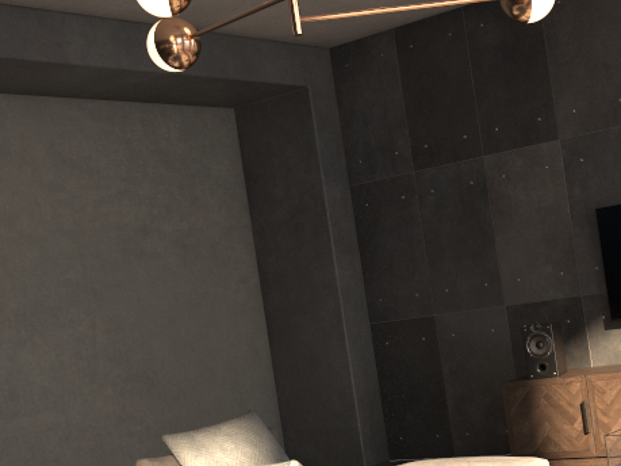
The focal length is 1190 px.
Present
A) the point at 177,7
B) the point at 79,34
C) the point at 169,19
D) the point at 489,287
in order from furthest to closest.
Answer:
the point at 489,287
the point at 79,34
the point at 169,19
the point at 177,7

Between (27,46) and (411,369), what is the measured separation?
3.47m

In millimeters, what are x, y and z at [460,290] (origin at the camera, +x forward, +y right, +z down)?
(8230, 1041, 398)

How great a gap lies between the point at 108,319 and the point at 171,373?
24.6 inches

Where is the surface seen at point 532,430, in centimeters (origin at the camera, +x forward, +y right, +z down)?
(731, 138, 123)

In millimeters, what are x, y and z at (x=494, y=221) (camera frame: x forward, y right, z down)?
(8037, 1244, -78)

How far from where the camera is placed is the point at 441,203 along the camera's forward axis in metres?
8.31

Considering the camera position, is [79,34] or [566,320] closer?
[79,34]

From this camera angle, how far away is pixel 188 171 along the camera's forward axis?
8642mm

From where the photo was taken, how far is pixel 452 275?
8272 millimetres

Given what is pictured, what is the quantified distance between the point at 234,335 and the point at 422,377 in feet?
4.61

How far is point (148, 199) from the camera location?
27.3 feet

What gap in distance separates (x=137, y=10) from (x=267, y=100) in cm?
186

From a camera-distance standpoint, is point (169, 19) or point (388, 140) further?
point (388, 140)

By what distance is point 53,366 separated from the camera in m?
7.49

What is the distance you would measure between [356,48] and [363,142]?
676 mm

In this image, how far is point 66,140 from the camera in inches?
310

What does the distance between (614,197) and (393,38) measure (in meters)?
2.04

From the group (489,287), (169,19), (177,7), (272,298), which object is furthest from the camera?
(272,298)

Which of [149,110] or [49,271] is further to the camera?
[149,110]

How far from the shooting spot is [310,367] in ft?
28.7

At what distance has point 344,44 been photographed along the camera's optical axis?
879cm

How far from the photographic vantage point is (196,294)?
8.51 m
